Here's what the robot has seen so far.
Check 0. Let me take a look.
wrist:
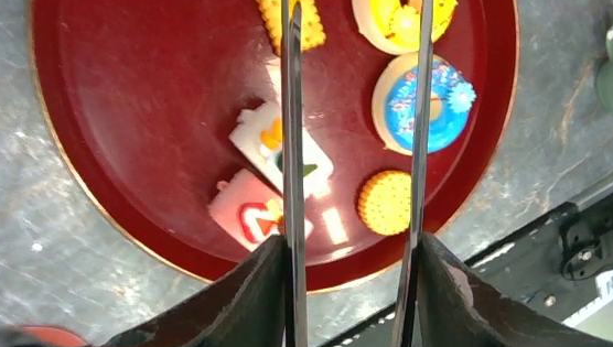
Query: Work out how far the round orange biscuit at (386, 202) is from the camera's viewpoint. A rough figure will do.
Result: 34 centimeters
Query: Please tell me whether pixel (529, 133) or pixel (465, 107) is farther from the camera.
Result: pixel (529, 133)
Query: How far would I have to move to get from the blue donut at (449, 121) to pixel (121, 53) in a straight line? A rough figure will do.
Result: 20 centimeters
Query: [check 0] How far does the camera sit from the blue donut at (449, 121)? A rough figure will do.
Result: 32 centimeters
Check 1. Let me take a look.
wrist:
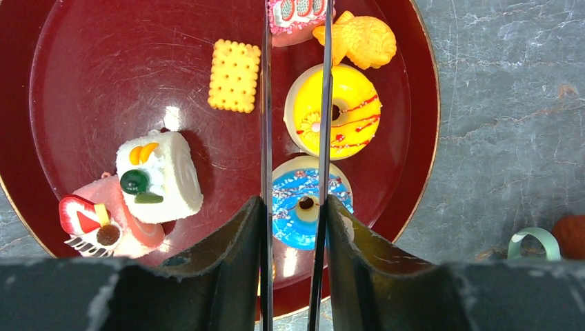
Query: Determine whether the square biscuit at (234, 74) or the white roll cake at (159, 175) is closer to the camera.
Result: the white roll cake
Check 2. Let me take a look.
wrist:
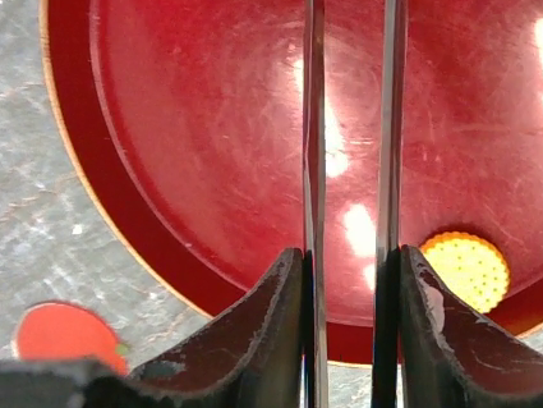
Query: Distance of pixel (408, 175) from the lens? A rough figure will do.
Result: 27 centimeters
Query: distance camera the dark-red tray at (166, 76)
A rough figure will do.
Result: 29 centimeters
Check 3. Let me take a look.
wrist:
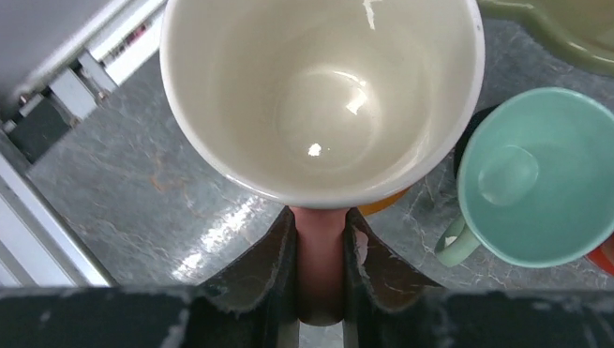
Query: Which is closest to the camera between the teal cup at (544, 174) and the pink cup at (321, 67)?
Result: the pink cup
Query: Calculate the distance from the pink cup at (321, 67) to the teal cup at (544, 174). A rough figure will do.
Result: 18 centimeters
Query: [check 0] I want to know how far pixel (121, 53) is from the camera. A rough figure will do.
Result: 28 centimeters
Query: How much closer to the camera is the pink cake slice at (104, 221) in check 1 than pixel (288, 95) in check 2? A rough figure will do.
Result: 11 centimeters
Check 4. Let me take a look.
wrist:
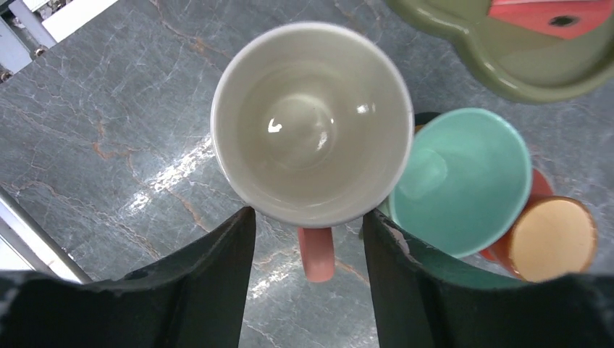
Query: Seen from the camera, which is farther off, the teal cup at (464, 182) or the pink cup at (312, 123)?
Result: the teal cup
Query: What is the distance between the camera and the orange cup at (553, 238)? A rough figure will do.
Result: 21 centimeters
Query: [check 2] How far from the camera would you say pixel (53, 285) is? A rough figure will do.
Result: 37 centimeters
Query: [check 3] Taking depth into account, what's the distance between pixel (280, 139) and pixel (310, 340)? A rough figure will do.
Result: 18 centimeters
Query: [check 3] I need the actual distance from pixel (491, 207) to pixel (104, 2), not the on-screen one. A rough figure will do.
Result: 32 centimeters
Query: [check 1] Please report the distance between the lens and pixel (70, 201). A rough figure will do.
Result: 16 centimeters
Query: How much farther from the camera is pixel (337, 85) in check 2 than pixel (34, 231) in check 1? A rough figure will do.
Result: 7 centimeters
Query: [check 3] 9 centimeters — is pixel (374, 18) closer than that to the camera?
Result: no
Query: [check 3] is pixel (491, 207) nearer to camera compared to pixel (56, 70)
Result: yes
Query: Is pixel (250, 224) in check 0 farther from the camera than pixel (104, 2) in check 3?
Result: no
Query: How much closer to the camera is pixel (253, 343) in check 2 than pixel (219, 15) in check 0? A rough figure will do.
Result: 20 centimeters
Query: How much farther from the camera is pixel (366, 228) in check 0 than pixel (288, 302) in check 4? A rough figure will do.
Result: 10 centimeters
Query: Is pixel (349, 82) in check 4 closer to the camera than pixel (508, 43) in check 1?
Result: yes
